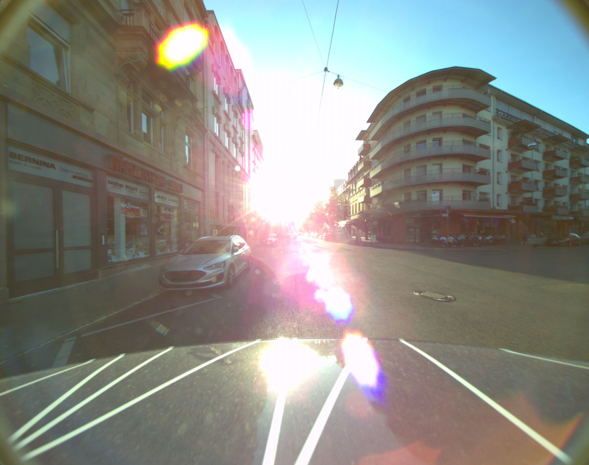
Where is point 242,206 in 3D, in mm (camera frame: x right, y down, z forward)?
(-6218, -3249, 24135)

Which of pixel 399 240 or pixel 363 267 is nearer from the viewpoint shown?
pixel 363 267

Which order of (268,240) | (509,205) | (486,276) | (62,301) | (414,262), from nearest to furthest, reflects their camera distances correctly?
(62,301), (486,276), (414,262), (268,240), (509,205)

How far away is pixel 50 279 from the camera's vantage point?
541 cm

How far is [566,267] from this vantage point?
388 inches

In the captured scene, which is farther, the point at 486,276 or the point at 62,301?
the point at 486,276

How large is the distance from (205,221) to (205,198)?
162 cm

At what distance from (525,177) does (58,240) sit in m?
44.0

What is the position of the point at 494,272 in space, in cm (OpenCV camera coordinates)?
(802, 153, 834)

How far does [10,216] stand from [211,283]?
470cm

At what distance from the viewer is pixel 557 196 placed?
30946 mm

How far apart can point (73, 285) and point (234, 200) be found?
53.3ft

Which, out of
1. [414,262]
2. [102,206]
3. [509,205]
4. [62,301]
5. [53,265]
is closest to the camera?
[62,301]

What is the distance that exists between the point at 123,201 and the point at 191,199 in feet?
16.2

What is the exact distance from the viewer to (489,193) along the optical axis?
24877 millimetres

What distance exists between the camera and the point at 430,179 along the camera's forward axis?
21540mm

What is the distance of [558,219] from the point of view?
30.3 metres

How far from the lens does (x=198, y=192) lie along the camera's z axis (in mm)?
13200

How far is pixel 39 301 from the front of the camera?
503cm

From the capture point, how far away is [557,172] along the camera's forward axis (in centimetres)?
3005

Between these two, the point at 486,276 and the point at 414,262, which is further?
the point at 414,262

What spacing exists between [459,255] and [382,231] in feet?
52.1

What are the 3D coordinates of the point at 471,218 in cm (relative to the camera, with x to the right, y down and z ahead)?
(2100, -196, 2467)
